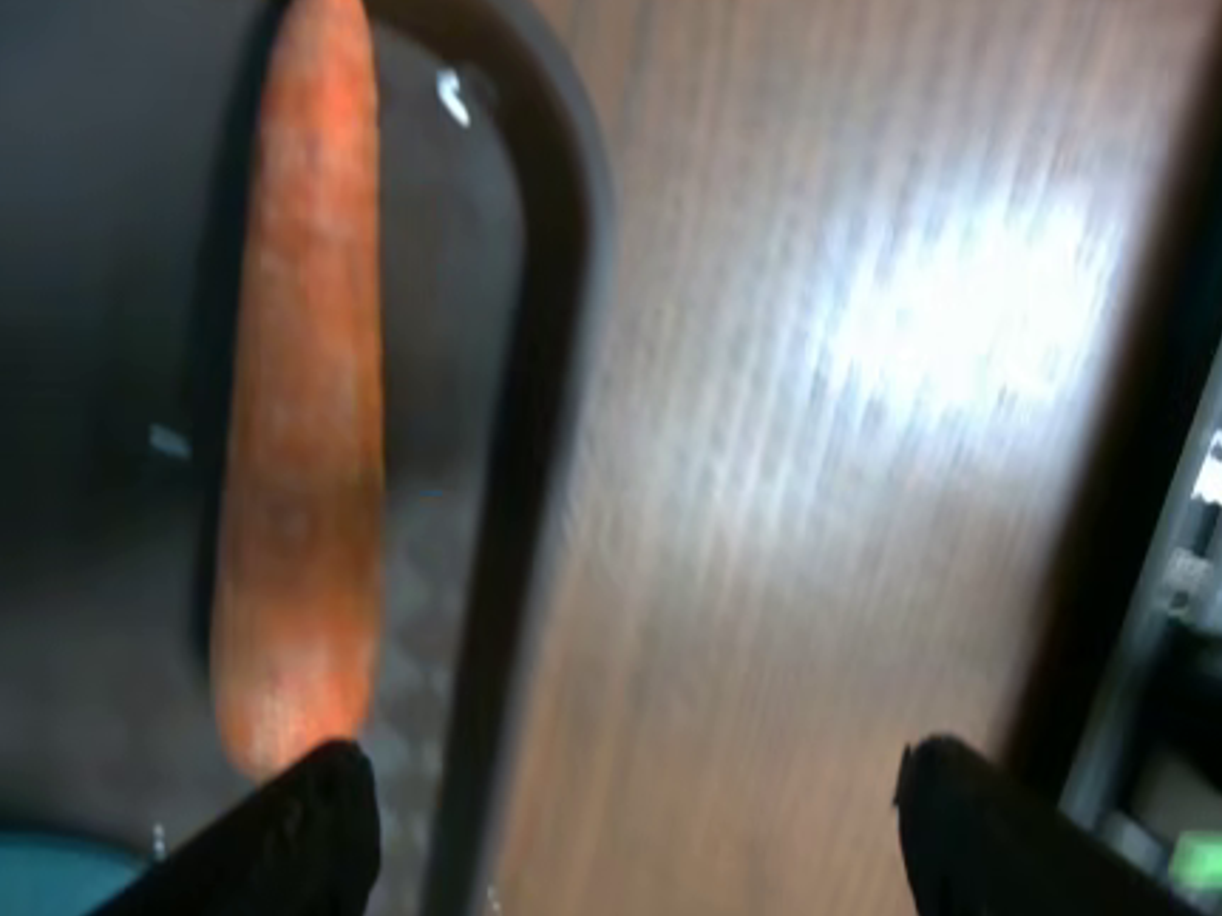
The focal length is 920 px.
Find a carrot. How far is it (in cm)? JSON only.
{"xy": [304, 432], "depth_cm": 14.0}
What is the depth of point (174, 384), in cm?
15.9
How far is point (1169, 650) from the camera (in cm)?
19.2
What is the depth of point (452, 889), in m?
0.19
